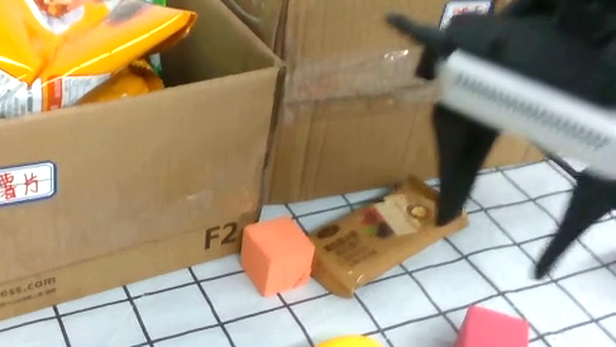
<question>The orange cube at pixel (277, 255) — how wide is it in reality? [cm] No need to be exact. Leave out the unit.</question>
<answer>5</answer>
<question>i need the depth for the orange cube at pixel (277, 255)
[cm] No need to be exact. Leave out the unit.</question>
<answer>51</answer>
